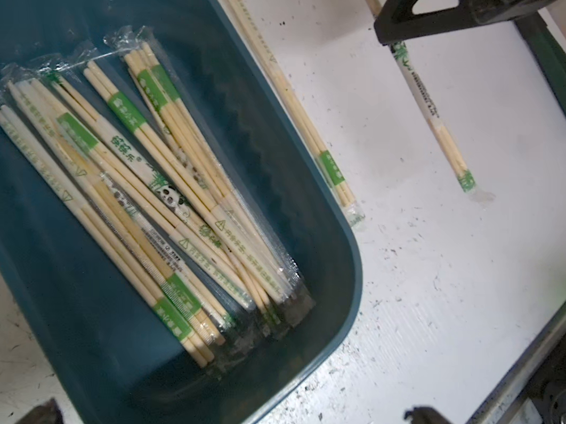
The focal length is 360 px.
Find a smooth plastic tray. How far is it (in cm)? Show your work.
Position in the image: (163, 416)
Edges: (0, 269), (283, 112)
Span in the image = √((283 − 0)² + (269 − 112)²) = 324 px
Actual span ≈ 16.5 cm
Distance from the camera = focal length × actual span ÷ span in the image = 360 × 16.5 ÷ 324 = 18.3 cm
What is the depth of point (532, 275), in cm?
33.3
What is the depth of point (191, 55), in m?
0.25
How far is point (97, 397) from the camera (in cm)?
16.6
